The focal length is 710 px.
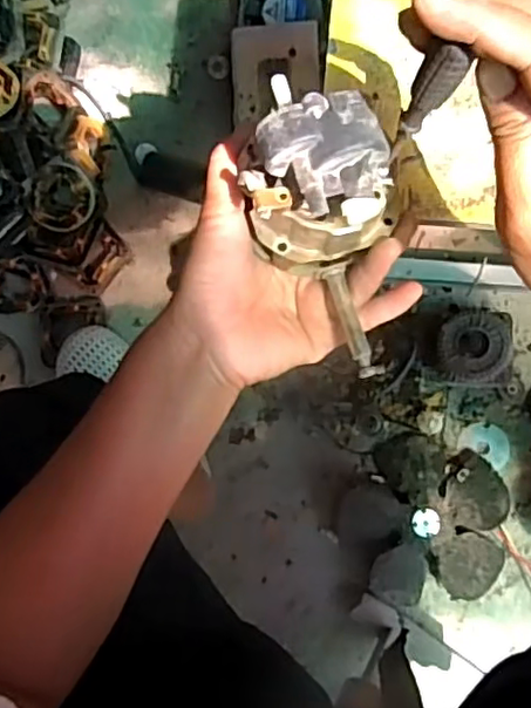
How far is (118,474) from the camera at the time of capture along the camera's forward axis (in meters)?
0.357

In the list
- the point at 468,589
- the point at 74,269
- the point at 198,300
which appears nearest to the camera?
the point at 198,300

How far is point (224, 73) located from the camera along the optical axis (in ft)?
2.917

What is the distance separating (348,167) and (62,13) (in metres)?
0.774

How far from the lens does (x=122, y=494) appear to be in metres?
0.359

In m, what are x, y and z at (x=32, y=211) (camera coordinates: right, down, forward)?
(-0.274, -0.169, 0.827)

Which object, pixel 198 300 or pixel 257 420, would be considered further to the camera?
pixel 257 420

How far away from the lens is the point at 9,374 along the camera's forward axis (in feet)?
3.005

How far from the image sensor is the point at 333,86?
0.450 meters

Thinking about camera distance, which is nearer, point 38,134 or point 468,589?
point 468,589

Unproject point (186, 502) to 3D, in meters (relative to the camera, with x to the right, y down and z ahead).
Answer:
(-0.095, 0.177, 0.868)

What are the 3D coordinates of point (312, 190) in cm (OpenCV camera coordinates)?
(2.1, -7.3, 31.0)

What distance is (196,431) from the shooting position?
14.45 inches

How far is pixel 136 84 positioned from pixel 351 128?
0.693 m

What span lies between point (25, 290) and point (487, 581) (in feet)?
2.129

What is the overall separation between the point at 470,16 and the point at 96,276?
2.355ft

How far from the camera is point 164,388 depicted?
36.0 cm

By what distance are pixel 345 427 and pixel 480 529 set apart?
0.617 ft

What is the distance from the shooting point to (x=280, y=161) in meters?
0.311

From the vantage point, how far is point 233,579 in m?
0.856

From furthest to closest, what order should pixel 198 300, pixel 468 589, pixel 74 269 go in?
pixel 74 269 > pixel 468 589 > pixel 198 300

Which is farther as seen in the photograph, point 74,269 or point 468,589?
point 74,269

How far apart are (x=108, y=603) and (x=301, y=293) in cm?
19.4
